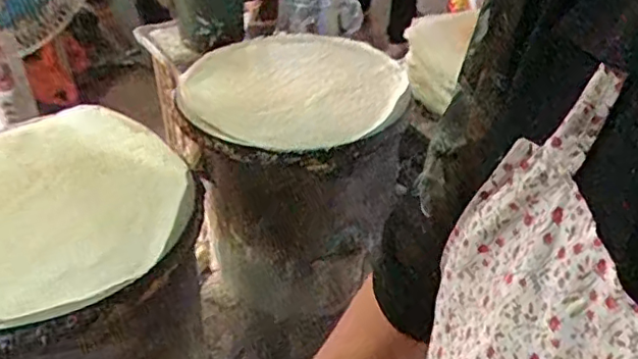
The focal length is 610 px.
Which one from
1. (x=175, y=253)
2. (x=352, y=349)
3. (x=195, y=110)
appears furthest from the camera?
(x=195, y=110)

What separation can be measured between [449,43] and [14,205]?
864mm

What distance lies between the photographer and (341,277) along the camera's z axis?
3.560 ft

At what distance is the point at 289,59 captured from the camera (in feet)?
3.596

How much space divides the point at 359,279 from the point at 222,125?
0.388 m

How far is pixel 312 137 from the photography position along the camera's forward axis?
2.942 feet

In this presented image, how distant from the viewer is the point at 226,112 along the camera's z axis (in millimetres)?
941

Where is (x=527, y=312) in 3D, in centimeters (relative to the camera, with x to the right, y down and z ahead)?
(8.9, 5.7, 25.9)

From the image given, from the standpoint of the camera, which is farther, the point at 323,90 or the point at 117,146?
the point at 323,90

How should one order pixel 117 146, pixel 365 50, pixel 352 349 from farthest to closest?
pixel 365 50 → pixel 117 146 → pixel 352 349

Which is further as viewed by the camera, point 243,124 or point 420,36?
point 420,36

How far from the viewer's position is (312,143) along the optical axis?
89.1cm

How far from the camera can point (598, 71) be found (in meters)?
0.243

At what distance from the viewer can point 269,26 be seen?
1409mm

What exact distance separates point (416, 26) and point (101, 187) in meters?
0.716

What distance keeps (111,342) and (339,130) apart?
429 mm

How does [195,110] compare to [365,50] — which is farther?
[365,50]

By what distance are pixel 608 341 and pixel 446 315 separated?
101 millimetres

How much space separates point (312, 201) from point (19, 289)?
1.376ft

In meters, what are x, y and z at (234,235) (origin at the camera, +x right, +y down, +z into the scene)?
(-0.140, 0.093, 1.017)

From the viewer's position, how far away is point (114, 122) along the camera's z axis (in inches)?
34.56

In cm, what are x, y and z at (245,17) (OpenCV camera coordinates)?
(-15.9, -34.7, 130.8)

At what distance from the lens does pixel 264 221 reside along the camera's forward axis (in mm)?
934
